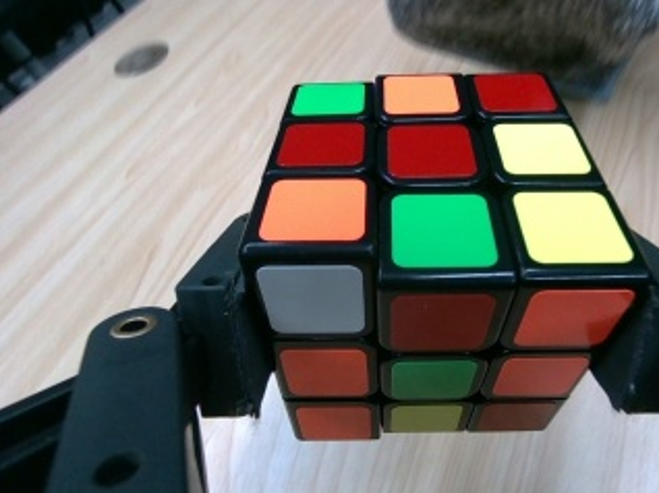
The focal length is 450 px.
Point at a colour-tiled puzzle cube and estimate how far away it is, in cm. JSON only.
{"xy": [444, 268], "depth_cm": 7.3}
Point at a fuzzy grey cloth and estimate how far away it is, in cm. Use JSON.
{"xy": [570, 38], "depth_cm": 20.9}
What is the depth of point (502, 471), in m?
0.16
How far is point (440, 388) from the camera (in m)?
0.10
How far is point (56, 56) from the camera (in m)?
1.77
